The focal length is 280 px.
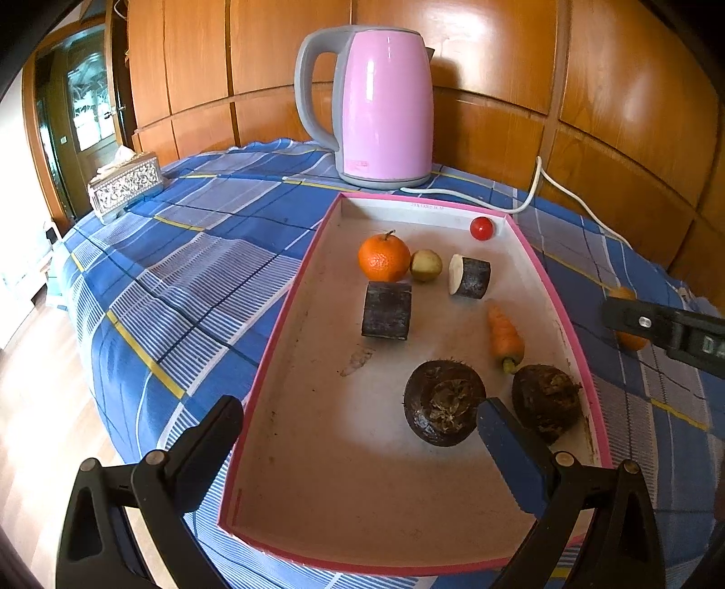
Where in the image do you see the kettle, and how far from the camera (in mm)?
(381, 104), 274 mm

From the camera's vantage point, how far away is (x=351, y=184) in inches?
14.54

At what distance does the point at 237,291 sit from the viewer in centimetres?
21.4

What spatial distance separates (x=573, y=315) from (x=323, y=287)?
0.23 meters

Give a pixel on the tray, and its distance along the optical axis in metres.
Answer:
[290,313], 0.167 metres

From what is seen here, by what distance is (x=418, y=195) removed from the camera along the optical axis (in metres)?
0.35

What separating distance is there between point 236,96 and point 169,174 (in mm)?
279

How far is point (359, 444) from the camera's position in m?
0.13

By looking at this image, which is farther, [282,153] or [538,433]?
[282,153]

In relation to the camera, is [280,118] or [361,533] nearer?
[361,533]

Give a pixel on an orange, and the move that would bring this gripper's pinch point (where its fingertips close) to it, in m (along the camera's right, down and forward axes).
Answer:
(384, 258), offset (0.017, -0.075, 0.062)

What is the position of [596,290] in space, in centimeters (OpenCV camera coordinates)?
(27.8, -3.0, 23.8)

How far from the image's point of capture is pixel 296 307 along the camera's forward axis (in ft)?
0.58

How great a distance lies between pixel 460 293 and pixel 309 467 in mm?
154

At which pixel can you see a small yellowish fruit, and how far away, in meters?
[426,265], 0.204 meters

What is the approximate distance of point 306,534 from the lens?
9.9 centimetres

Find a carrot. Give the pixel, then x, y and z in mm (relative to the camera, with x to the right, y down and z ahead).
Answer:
[505,335], at (92, 13, 159)

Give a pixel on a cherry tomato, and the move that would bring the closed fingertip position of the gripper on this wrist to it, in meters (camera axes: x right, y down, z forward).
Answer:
(481, 228), offset (0.125, -0.124, 0.127)

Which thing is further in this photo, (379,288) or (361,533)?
(379,288)

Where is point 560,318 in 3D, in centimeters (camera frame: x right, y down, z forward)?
(14.3, 0.2, 16.2)

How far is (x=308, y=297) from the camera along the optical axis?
195 mm

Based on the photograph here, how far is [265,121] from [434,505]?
802 mm

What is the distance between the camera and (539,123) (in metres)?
0.32
